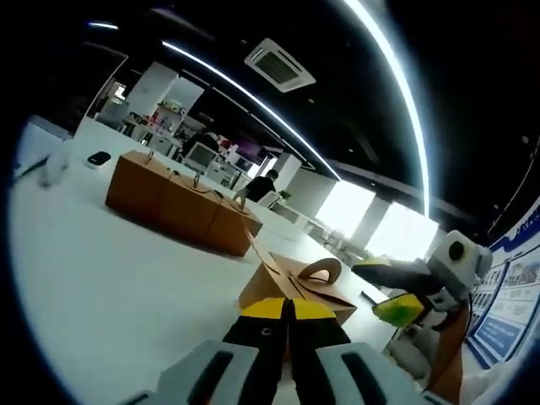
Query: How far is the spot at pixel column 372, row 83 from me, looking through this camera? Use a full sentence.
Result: In this image, the depth of the spot at pixel column 372, row 83 is roughly 5.3 feet.
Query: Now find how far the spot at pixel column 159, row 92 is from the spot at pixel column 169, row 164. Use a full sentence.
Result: The 3D distance between the spot at pixel column 169, row 164 and the spot at pixel column 159, row 92 comes to 14.5 feet.
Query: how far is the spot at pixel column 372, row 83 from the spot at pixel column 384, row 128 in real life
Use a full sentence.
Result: Taking depth into account, the spot at pixel column 384, row 128 and the spot at pixel column 372, row 83 are 3.2 feet apart.
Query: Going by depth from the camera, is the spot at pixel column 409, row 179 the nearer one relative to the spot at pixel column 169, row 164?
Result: Nope.
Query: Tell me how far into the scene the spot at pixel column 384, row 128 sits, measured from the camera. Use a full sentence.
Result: The spot at pixel column 384, row 128 is at a depth of 7.8 feet.
